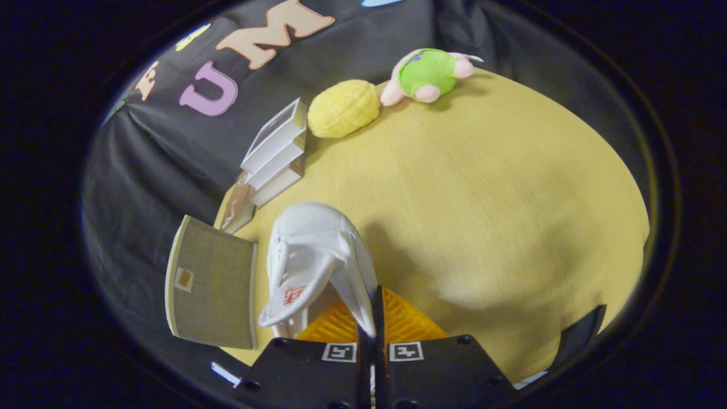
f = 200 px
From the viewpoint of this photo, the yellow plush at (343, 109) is 323 mm away.
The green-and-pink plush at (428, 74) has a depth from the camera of 245 mm.
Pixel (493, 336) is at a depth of 103 mm.
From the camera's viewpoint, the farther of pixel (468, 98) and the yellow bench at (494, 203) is pixel (468, 98).
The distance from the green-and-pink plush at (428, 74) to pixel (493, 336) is 411 mm.
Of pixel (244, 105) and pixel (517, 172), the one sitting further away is pixel (244, 105).
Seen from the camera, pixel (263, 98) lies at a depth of 620 mm.
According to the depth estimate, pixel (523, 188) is 160 mm from the camera.
